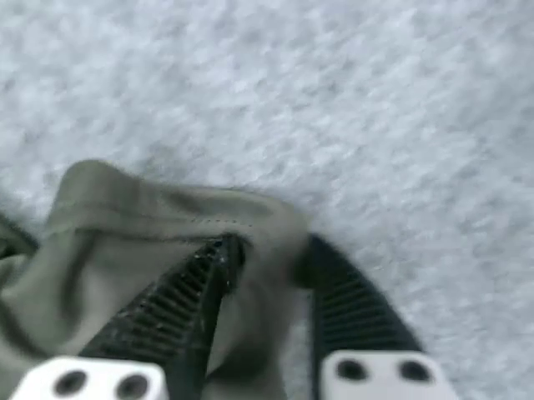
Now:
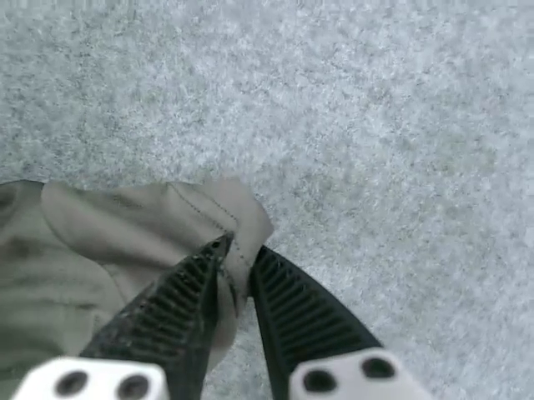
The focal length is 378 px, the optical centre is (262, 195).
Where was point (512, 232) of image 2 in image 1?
out of view
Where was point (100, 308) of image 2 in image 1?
hidden
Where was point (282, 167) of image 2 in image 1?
[456, 183]
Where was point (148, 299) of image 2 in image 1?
on the gripper
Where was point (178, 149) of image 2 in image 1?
[278, 134]
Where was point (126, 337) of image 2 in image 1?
on the gripper
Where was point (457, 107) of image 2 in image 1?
out of view
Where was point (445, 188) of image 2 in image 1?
out of view
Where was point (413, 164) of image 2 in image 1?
out of view
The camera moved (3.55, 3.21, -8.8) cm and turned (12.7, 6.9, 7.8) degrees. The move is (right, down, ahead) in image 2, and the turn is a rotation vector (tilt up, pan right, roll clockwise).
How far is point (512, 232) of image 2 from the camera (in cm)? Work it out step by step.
Same point in image 1: out of view, so can't triangulate
Depth by eye ≈ 24.1 cm
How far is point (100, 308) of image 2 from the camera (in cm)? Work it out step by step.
Same point in image 1: hidden, so can't triangulate
Depth by eye ≈ 18.2 cm
